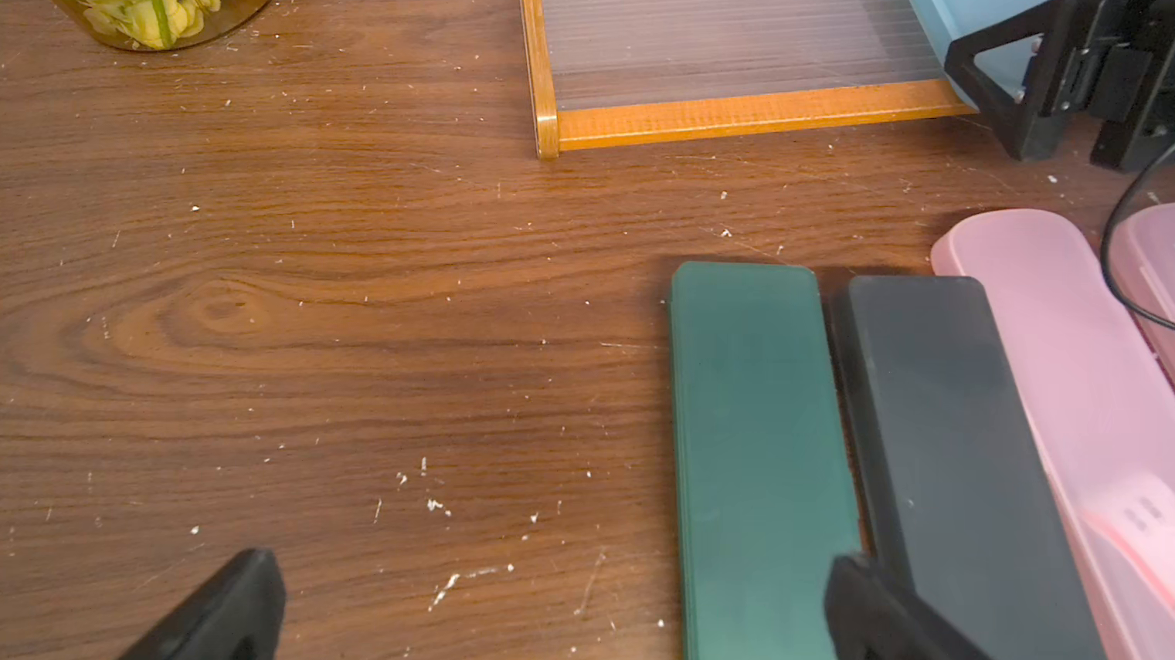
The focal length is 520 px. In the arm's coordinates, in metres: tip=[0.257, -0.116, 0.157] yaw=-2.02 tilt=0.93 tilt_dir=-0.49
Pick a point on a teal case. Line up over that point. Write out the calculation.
Teal case: pixel (766, 497)
Spot straight below the gripper: (552, 553)
Error right in the image ≈ 0.088 m
Error up in the image ≈ 0.018 m
Image right, in the arm's axes = (cos(yaw), sin(yaw)) = (cos(-2.02), sin(-2.02)) = (-0.434, -0.901)
Image up, in the arm's axes = (-sin(yaw), cos(yaw)) = (0.901, -0.434)
Move = error right · image right + error up · image up = 0.088 · (-0.434, -0.901) + 0.018 · (0.901, -0.434) = (-0.022, -0.087) m
Goal = tip + move = (0.257, -0.116) + (-0.022, -0.087) = (0.235, -0.203) m
Distance to move = √((-0.022)² + (-0.087)²) = 0.090 m
Already lined up (within 0.02 m)? 0.090 ≥ 0.02, so no
